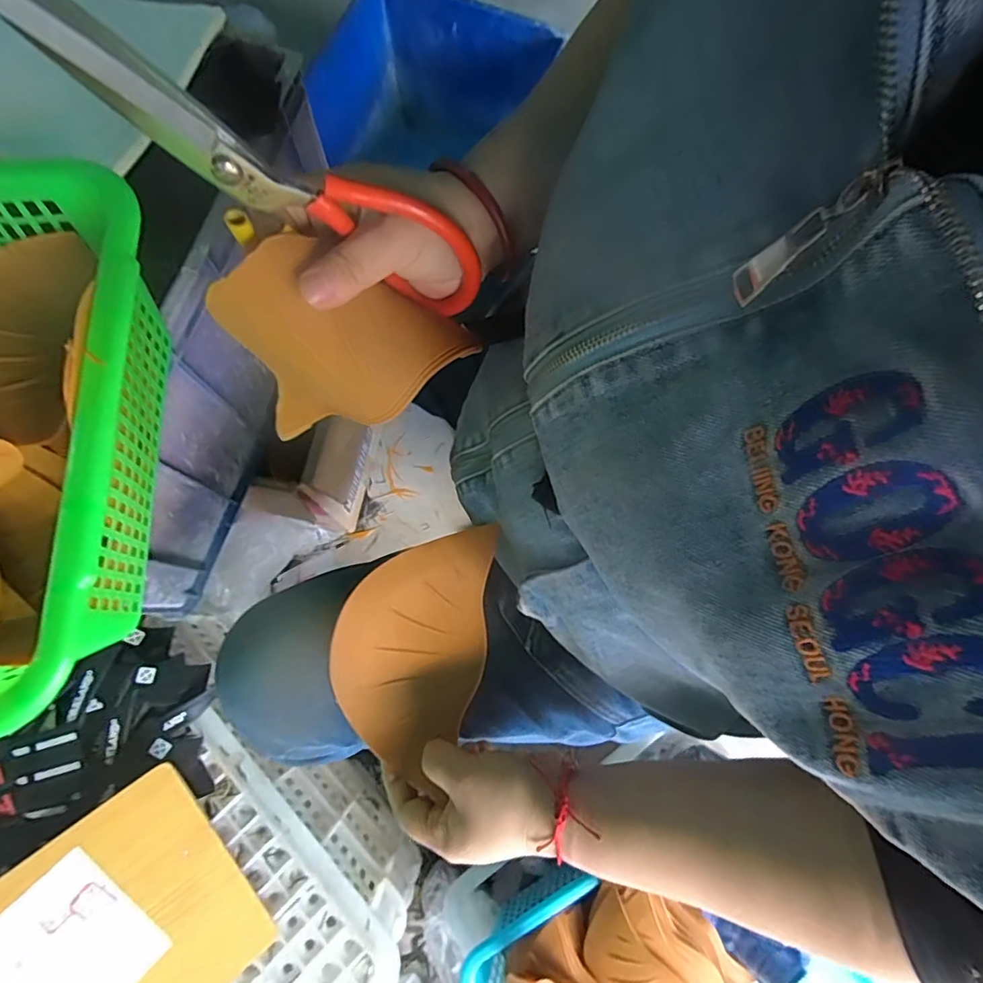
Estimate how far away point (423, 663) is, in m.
0.343
